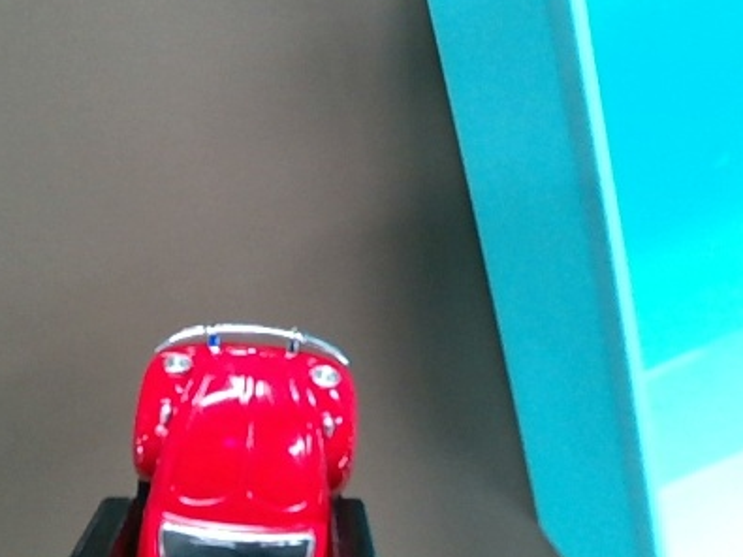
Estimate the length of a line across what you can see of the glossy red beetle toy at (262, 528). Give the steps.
Real size ≈ 3.5 cm
Edges: (143, 520), (329, 533)
Apparent size = √((329 − 143)² + (533 − 520)²) = 186 px
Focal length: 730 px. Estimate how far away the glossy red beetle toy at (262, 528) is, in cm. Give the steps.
Depth = focal length × real size / apparent size = 730 × 3.5 / 186 = 13.7 cm
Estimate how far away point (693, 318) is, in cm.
32.6
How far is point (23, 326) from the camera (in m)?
0.26
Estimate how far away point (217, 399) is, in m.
0.15
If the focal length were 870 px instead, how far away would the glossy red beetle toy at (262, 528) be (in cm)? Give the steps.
Depth = focal length × real size / apparent size = 870 × 3.5 / 186 = 16.4 cm
